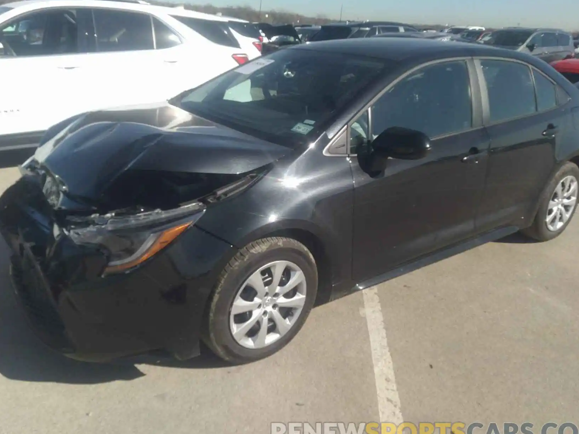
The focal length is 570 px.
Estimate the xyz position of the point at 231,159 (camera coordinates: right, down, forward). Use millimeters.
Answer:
(-295, -293, 2860)

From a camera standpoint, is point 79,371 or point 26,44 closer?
point 79,371

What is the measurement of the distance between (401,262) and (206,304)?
1.43m

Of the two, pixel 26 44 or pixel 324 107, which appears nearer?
pixel 324 107

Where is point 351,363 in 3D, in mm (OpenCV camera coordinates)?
(345, 818, 3183)

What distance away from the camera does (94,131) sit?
3240 mm

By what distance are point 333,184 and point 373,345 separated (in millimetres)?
1005

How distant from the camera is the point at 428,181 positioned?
356 centimetres

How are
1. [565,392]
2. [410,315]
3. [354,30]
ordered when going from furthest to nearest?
[354,30] > [410,315] > [565,392]

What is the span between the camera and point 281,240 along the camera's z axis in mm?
2918

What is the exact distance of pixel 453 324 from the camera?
3643mm

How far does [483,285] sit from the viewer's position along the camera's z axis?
4170 mm

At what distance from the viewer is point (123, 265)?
2563mm

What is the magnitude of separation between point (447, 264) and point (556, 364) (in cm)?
131

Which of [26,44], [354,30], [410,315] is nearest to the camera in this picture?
[410,315]

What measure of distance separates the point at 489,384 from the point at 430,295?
96 centimetres

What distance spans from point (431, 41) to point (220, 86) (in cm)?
160

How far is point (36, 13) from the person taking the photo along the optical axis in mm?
5982

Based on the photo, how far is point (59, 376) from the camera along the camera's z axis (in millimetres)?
2896

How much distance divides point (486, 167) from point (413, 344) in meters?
1.36

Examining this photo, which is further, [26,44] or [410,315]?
[26,44]

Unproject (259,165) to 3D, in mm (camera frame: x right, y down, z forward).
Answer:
(-156, -269, 2914)

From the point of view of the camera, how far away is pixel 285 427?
2684 mm
